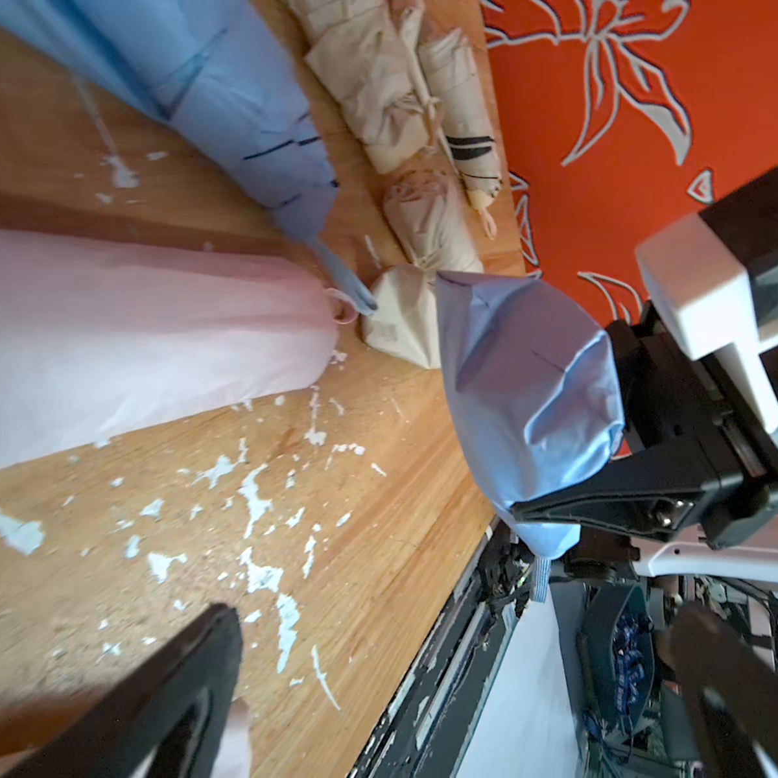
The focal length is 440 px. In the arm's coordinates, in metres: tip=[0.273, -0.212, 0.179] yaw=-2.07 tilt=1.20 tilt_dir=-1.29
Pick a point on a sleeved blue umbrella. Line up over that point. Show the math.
Sleeved blue umbrella: pixel (190, 60)
Going straight down, the gripper lands at: (91, 567)
Offset right in the image ≈ -0.016 m (measured parallel to the ground, though from here the point appears right of the landing spot)
Offset up in the image ≈ 0.193 m
Image right, in the arm's axes = (cos(yaw), sin(yaw)) = (cos(-2.07), sin(-2.07)) = (-0.479, -0.878)
Image up, in the arm's axes = (-sin(yaw), cos(yaw)) = (0.878, -0.479)
Move = offset right * image right + offset up * image up = -0.016 * (-0.479, -0.878) + 0.193 * (0.878, -0.479) = (0.177, -0.078) m
Goal = tip + move = (0.273, -0.212) + (0.177, -0.078) = (0.450, -0.290) m
Distance to move = sqrt(0.177^2 + (-0.078)^2) = 0.193 m
Lined up before the move (within 0.02 m)? 0.193 >= 0.02, so no
